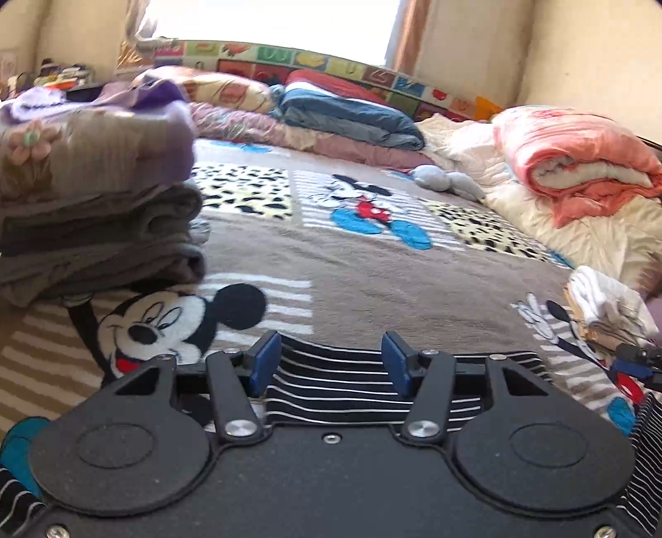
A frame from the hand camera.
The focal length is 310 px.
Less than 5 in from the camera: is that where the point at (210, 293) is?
Nope

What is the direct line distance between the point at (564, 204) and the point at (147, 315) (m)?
0.941 m

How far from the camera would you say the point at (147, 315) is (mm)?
240 mm

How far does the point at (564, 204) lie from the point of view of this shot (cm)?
66.8 cm

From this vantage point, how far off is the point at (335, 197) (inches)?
24.3 in

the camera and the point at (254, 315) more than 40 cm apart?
Nope

